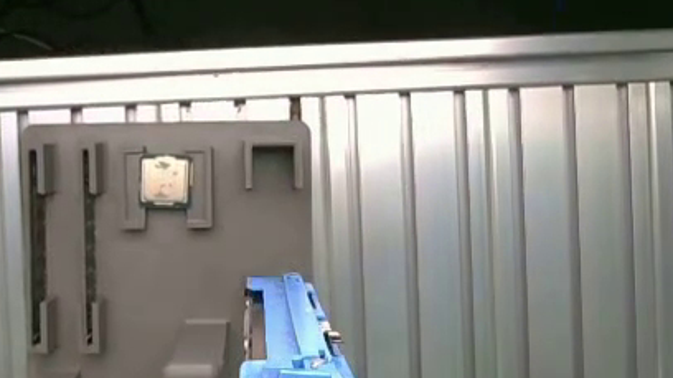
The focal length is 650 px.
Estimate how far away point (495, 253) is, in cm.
47.8
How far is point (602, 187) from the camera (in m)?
0.48
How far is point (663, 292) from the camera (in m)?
0.48
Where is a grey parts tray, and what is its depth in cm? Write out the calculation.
Position in the image: (150, 220)
Edges: (29, 278), (309, 273)
Size in the image = sqrt((309 - 29)^2 + (278 - 273)^2) = 280 px
Actual size: about 19.8 cm
Distance = focal length * actual size / size in the image = 650 * 19.8 / 280 = 46.0 cm
